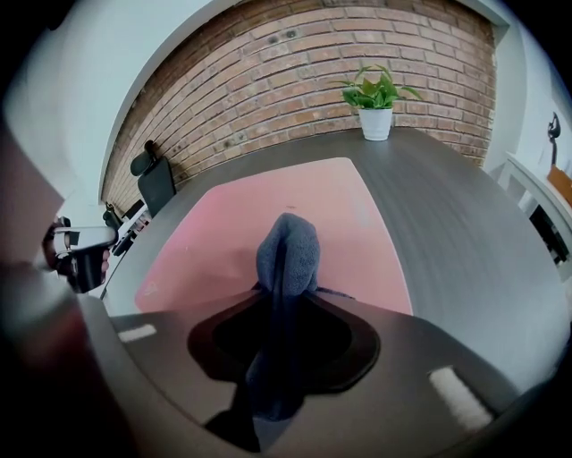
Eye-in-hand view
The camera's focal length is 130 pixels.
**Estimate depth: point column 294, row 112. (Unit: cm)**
around 46.7 cm

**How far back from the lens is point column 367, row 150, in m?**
around 0.295 m

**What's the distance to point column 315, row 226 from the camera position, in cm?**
around 17.7 cm

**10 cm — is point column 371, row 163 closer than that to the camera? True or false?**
false

